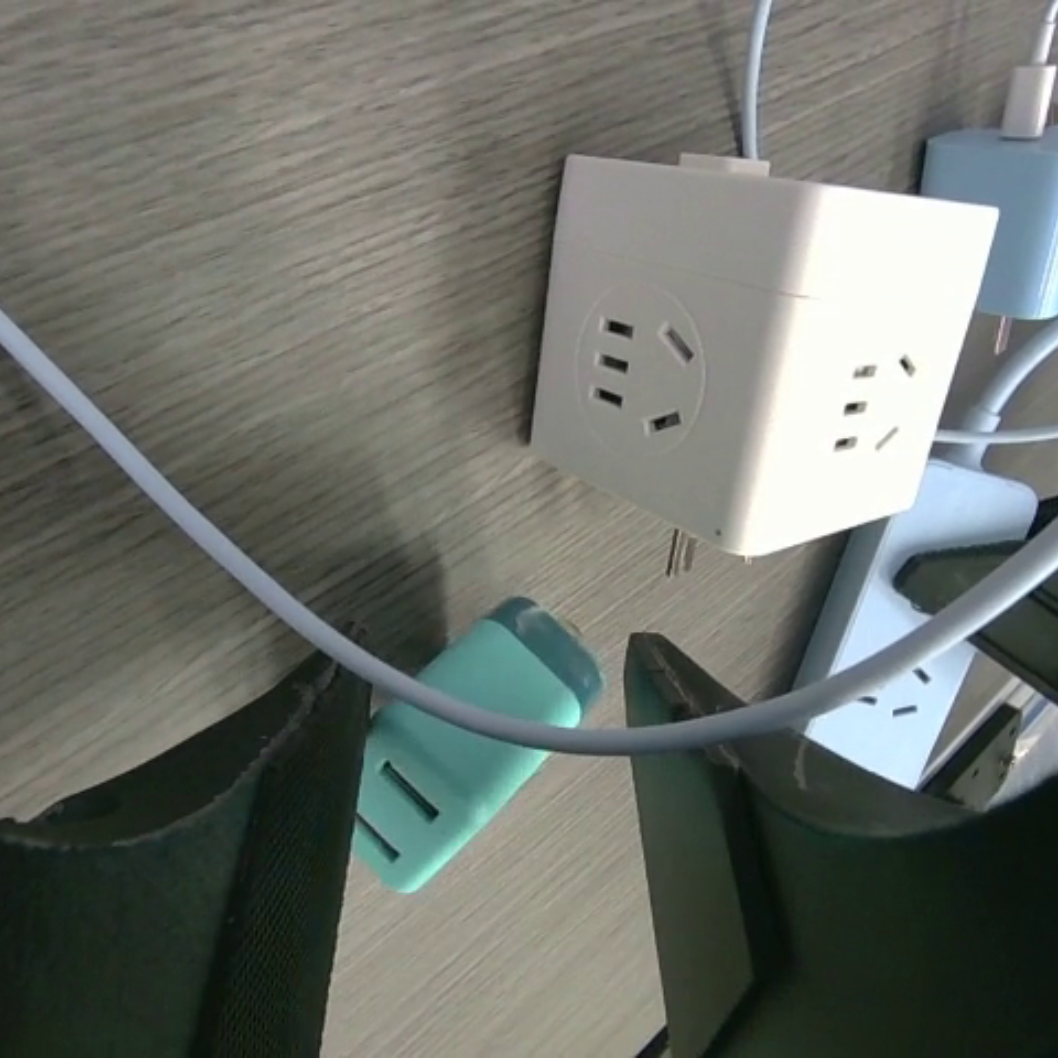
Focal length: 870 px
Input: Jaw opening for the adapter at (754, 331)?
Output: 78 mm
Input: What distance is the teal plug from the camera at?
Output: 143 mm
